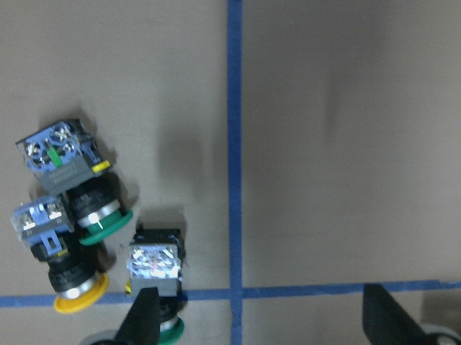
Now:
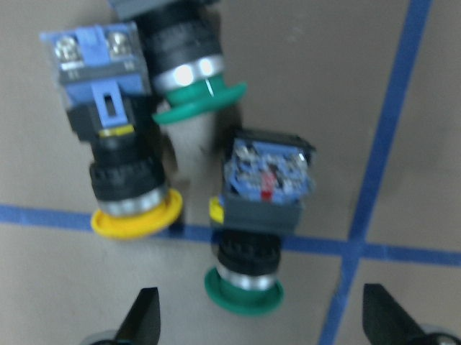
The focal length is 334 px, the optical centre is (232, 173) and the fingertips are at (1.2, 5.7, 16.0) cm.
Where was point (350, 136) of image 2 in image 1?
[212, 224]
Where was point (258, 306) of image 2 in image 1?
[169, 340]
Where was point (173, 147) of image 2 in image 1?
[105, 247]
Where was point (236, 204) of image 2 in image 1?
[137, 281]
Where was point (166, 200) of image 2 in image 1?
[100, 281]
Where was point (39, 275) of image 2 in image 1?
[30, 338]
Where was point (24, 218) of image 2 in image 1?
[17, 302]
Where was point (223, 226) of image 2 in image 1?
[132, 295]
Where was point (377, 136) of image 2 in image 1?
[231, 222]
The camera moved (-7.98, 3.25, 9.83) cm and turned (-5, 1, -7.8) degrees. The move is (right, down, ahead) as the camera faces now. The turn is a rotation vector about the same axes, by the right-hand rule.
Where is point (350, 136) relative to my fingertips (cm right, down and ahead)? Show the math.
In image 1: (212, 224)
Lens distortion: small
Corrected for the turn = (212, 224) rotated by (5, -1, 7.8) degrees = (202, 191)
Disparity in x = 202 - 350 = -148 px
Pixels from centre = 202 - 232 = -30 px
Depth = (focal length × move right - pixels from centre × move ahead) / disparity = (334 × (-7.98) - (-30) × 9.83) / (-148) = (-2665.32 - (-294.9)) / (-148) = -2370.42 / (-148) = 16.0 cm
Right of the camera = (x - centre x) × depth / focal length = (350 - 232) × 16.0 / 334 = 5.7 cm
Down from the camera = (y - centre y) × depth / focal length = (136 - 173) × 16.0 / 334 = -1.8 cm
From the fingertips = (right, down, depth) - fingertips = (5.7, -1.8, 16.0) - (1.2, 5.7, 16.0) = (4.5, -7.5, 0.0) cm
If I closed now, would that point be between the fingertips? no
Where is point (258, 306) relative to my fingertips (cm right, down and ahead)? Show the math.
In image 1: (169, 340)
Lens distortion: small
Corrected for the turn = (169, 340) rotated by (5, -1, 7.8) degrees = (146, 296)
Disparity in x = 146 - 258 = -112 px
Pixels from centre = 146 - 232 = -86 px
Depth = (focal length × move right - pixels from centre × move ahead) / disparity = (334 × (-7.98) - (-86) × 9.83) / (-112) = (-2665.32 - (-845.38)) / (-112) = -1819.94 / (-112) = 16.2 cm
Right of the camera = (x - centre x) × depth / focal length = (258 - 232) × 16.2 / 334 = 1.3 cm
Down from the camera = (y - centre y) × depth / focal length = (306 - 173) × 16.2 / 334 = 6.5 cm
From the fingertips = (right, down, depth) - fingertips = (1.3, 6.5, 16.2) - (1.2, 5.7, 16.0) = (0.1, 0.8, 0.2) cm
If I closed now, would that point be between the fingertips? yes
